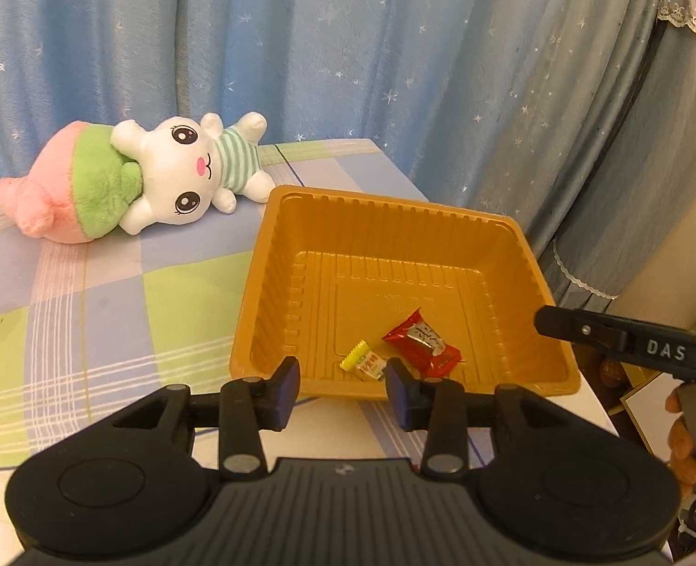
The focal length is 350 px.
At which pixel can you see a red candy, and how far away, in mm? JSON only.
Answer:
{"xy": [423, 342], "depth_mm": 281}

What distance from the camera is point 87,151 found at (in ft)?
0.861

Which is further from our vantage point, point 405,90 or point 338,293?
point 405,90

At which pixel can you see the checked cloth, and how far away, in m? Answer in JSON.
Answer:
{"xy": [98, 312], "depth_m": 0.276}

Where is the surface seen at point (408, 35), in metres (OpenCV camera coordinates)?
(0.123, -0.500, 0.564)

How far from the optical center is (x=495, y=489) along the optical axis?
0.050 m

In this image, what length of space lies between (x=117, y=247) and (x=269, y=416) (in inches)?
13.71

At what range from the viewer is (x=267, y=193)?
40.7 centimetres

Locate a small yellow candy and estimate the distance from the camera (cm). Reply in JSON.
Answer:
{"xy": [365, 363], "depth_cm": 28.4}

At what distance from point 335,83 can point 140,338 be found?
1.663 ft

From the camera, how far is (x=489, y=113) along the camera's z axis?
66.8 centimetres

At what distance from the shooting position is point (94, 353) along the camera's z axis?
24.9 centimetres

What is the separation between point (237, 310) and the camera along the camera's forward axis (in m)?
0.312

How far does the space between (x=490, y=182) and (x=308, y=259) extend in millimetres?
952

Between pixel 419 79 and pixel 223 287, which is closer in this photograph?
pixel 223 287

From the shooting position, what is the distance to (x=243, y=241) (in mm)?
372

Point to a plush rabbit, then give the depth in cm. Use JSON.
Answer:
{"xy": [186, 172], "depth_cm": 32.4}

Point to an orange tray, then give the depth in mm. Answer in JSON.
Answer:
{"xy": [279, 246], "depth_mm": 307}

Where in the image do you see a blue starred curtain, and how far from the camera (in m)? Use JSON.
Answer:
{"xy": [307, 70], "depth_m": 0.508}

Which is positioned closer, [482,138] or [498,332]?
[498,332]

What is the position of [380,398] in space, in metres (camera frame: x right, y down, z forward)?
(0.020, 0.072, 0.210)

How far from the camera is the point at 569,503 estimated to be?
0.140 ft

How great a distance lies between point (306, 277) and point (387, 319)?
0.091 meters
